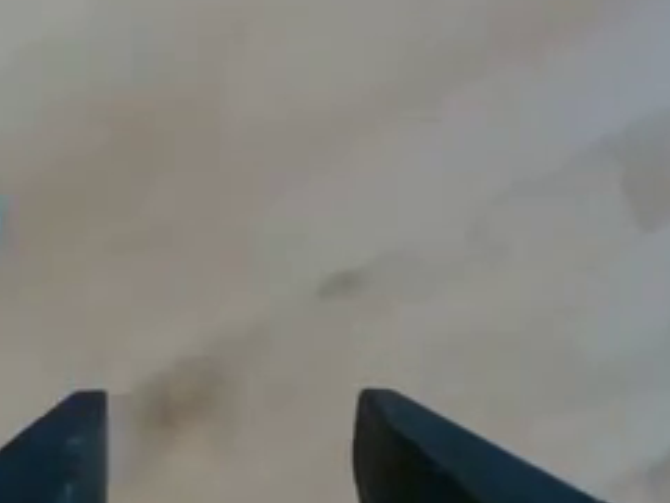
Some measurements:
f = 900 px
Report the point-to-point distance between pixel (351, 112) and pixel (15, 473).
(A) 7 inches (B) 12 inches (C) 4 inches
(B) 12 inches
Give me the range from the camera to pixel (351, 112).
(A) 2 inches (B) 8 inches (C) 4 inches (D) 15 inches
(D) 15 inches
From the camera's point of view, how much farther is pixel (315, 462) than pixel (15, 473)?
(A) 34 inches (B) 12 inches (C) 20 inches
(B) 12 inches
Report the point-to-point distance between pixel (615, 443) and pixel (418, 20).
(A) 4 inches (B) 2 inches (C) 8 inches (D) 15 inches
(C) 8 inches
